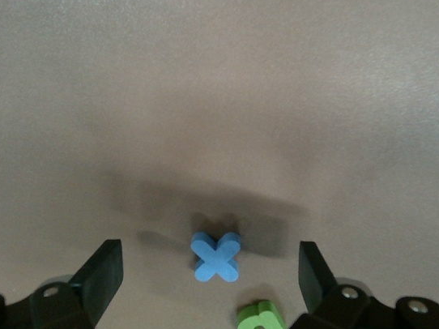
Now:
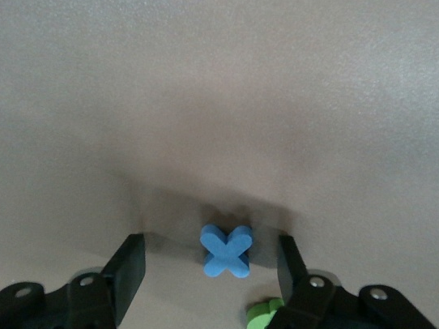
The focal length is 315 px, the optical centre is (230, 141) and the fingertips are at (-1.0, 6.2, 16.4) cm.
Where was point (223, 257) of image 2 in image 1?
[213, 262]
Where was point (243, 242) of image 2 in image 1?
[231, 248]
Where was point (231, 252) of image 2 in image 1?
[220, 257]
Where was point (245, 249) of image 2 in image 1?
[233, 254]
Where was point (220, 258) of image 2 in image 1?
[210, 264]
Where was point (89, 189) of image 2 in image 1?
[83, 189]
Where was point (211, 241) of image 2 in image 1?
[201, 248]
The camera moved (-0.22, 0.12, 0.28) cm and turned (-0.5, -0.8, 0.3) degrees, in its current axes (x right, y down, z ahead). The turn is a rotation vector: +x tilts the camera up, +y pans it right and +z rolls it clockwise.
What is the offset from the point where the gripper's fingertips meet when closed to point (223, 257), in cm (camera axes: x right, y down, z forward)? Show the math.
Match in image 1: (213, 262)
Lens distortion: small
Corrected for the turn = (213, 262) rotated by (0.5, 0.8, -0.3) degrees = (218, 259)
Shift in x = 218 − 223 = -5 px, too small to triangulate
Estimated depth ≈ 14.7 cm
Right of the camera = (x − centre x) × depth ÷ focal length = (223 − 230) × 14.7 ÷ 315 = -0.3 cm
Down from the camera = (y − centre y) × depth ÷ focal length = (257 − 141) × 14.7 ÷ 315 = 5.4 cm
Offset = (right, down, depth) − fingertips = (-0.3, 5.4, 14.7) − (-1.0, 6.2, 16.4) = (0.7, -0.8, -1.7) cm
Would closing now pinch that exact spot? yes
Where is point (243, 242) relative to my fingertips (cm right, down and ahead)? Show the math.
Match in image 1: (231, 248)
Lens distortion: small
Corrected for the turn = (231, 248) rotated by (0.5, 0.8, -0.3) degrees = (236, 245)
Shift in x = 236 − 243 = -7 px, too small to triangulate
Estimated depth ≈ 14.5 cm
Right of the camera = (x − centre x) × depth ÷ focal length = (243 − 230) × 14.5 ÷ 315 = 0.6 cm
Down from the camera = (y − centre y) × depth ÷ focal length = (242 − 141) × 14.5 ÷ 315 = 4.6 cm
Offset = (right, down, depth) − fingertips = (0.6, 4.6, 14.5) − (-1.0, 6.2, 16.4) = (1.6, -1.6, -1.9) cm
Would closing now pinch that exact spot? maybe
